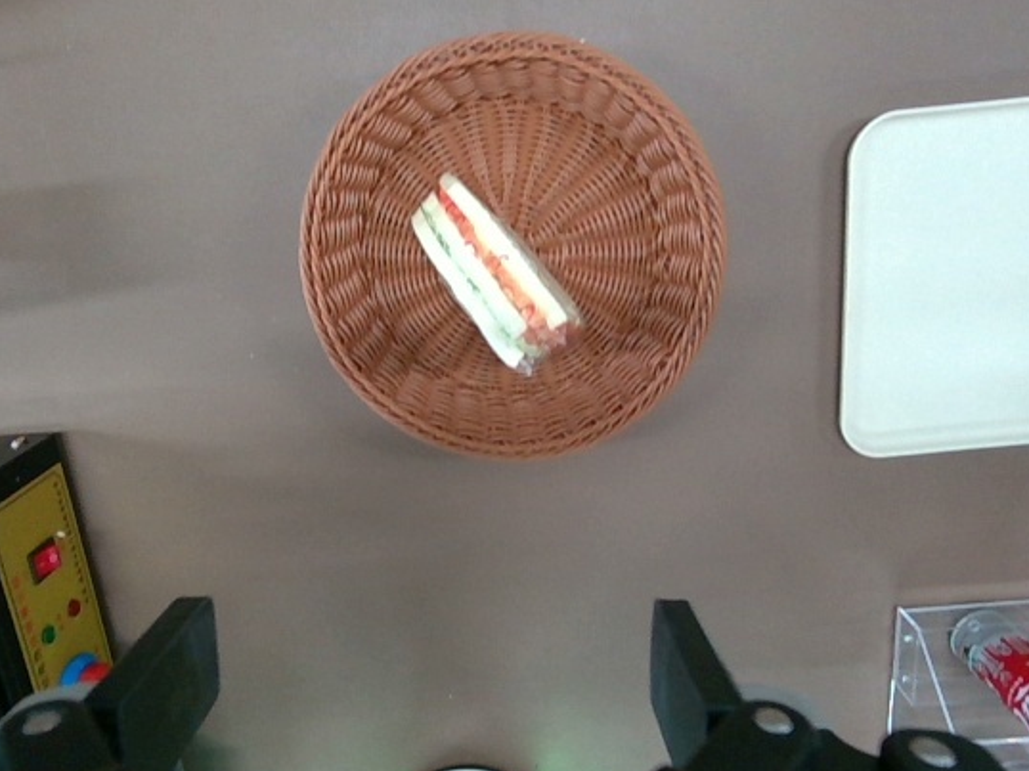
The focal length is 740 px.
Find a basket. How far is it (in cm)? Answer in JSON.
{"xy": [643, 385], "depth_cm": 53.7}
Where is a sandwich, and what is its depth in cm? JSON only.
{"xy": [494, 272], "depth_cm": 47.4}
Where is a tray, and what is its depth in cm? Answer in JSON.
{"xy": [976, 270], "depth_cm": 56.0}
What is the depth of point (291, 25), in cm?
51.9
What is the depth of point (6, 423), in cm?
60.6
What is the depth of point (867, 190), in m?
0.543
